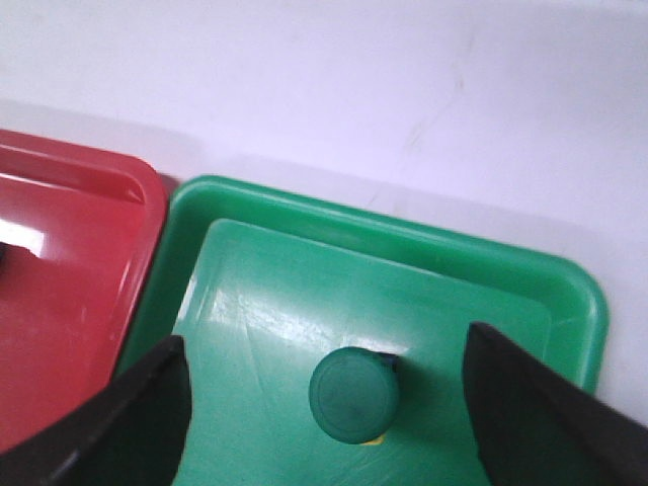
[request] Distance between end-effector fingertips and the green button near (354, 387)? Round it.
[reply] 4 in in a straight line.
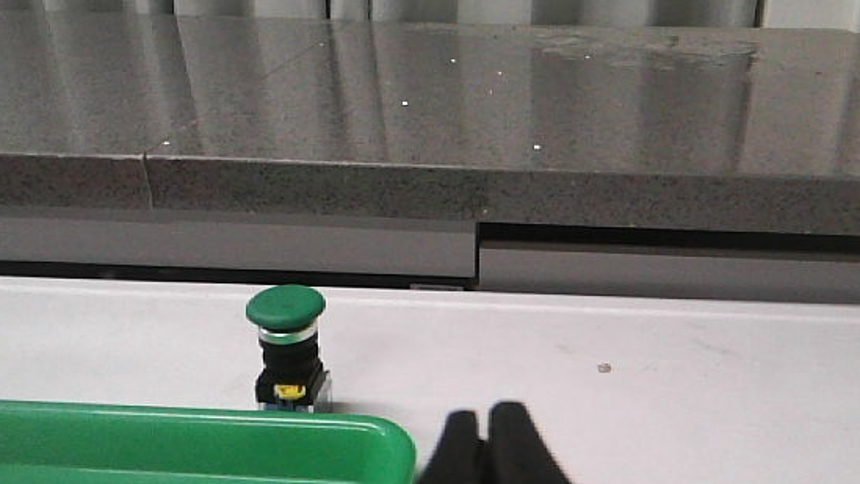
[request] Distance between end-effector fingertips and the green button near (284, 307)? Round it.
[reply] 11 in in a straight line.
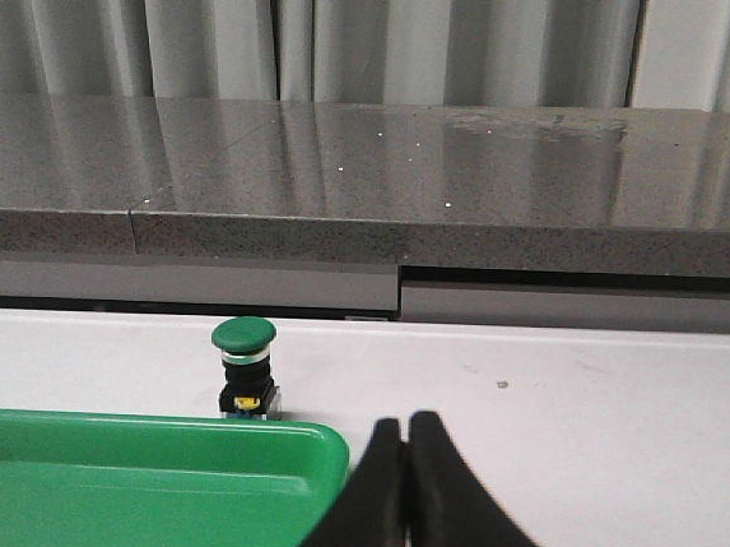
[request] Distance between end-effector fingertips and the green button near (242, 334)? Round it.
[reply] 11 in in a straight line.
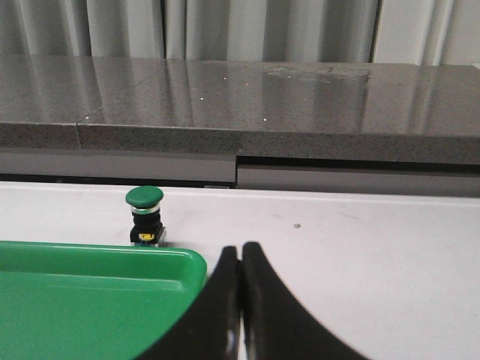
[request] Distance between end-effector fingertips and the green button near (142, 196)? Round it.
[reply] 11 in in a straight line.
